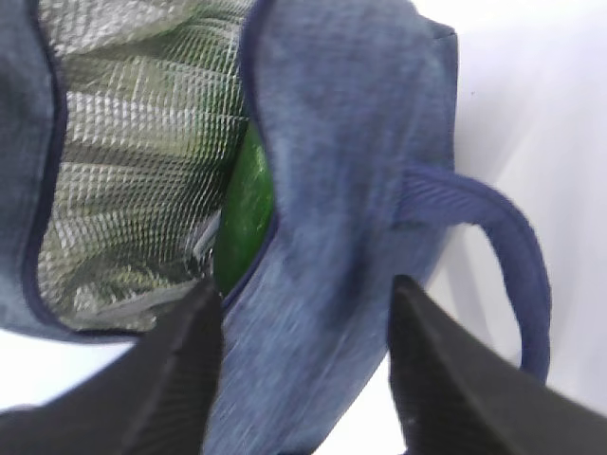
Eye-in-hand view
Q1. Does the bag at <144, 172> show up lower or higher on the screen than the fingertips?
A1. In the photo, the bag at <144, 172> appears higher than the fingertips.

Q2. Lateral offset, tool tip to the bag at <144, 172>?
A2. Close to 8.0 cm to the left.

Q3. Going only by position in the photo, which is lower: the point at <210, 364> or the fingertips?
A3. In the photo, the point at <210, 364> appears lower than the fingertips.

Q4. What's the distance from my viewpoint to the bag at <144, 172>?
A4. It's about 24.5 cm away.

